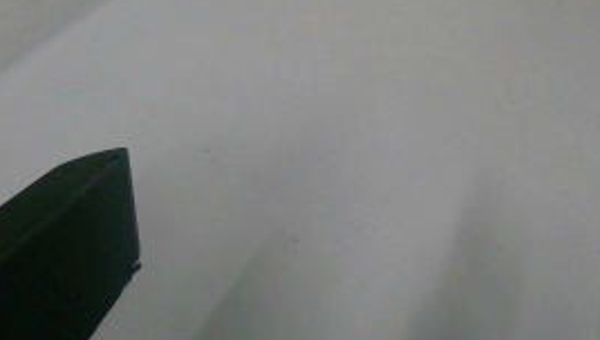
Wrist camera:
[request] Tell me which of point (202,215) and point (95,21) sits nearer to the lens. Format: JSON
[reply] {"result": "point (202,215)"}
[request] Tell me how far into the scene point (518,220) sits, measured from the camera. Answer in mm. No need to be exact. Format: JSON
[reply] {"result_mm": 139}
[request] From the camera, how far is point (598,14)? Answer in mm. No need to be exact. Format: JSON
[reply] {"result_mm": 192}
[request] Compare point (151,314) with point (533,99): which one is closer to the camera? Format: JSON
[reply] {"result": "point (151,314)"}
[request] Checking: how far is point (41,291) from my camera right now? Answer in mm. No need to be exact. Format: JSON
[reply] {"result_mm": 69}
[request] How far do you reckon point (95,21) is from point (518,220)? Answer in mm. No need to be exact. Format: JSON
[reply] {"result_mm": 159}
